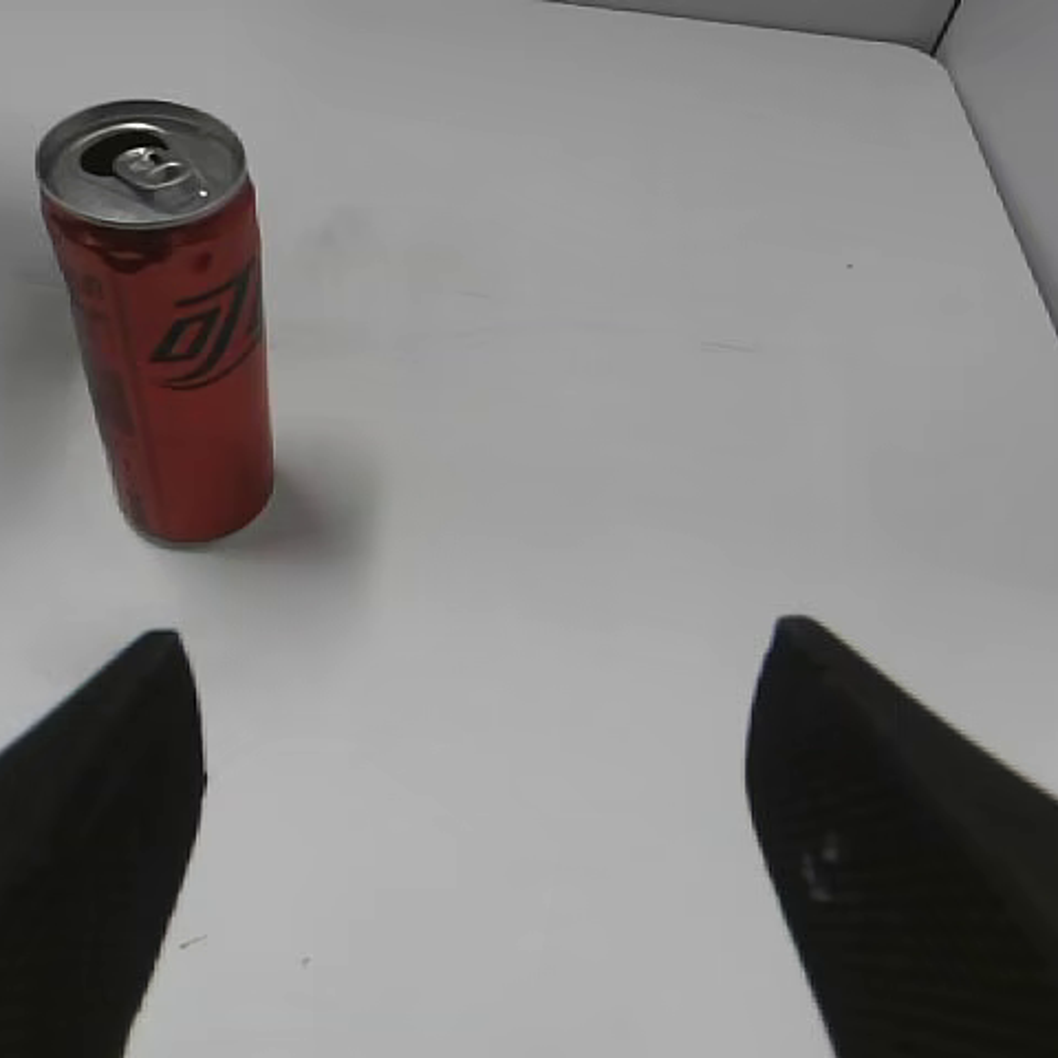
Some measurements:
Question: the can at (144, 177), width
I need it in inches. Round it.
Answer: 2

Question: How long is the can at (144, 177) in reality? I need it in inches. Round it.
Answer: 6

